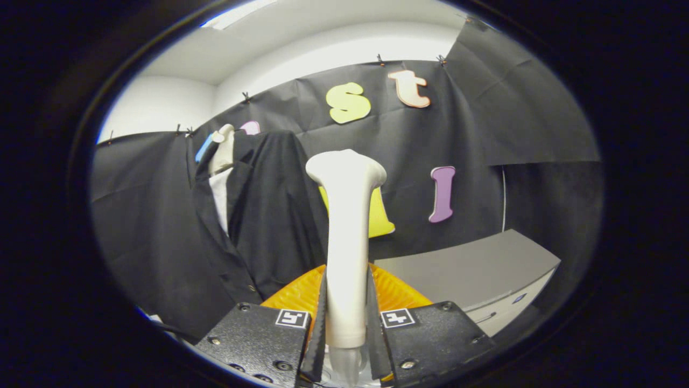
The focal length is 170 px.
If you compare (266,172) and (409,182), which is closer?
(266,172)

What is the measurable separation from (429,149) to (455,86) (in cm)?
53.0

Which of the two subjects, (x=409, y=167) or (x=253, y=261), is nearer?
(x=253, y=261)

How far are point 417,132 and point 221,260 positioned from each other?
0.988 metres

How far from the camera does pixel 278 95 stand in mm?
799

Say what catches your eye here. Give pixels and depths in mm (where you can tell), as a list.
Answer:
- black jacket [253,226]: 336 mm
- white mannequin torso [222,156]: 379 mm
- grey cabinet [473,275]: 320 mm
- white garment steamer [347,237]

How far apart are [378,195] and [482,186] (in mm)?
598

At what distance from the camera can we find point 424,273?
1.355 feet

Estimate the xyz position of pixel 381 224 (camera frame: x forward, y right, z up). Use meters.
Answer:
(0.843, 0.161, -0.156)

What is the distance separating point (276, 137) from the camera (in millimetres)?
370

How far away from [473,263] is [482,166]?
65.4 cm

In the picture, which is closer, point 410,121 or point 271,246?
point 271,246

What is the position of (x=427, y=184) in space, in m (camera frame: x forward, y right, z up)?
(0.807, 0.388, 0.071)

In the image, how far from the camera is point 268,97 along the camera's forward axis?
2.636 feet

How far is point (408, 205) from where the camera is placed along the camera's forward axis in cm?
82.7

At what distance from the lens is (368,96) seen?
0.780 meters

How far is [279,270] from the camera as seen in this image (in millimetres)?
333

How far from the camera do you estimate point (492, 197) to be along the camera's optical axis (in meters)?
0.736
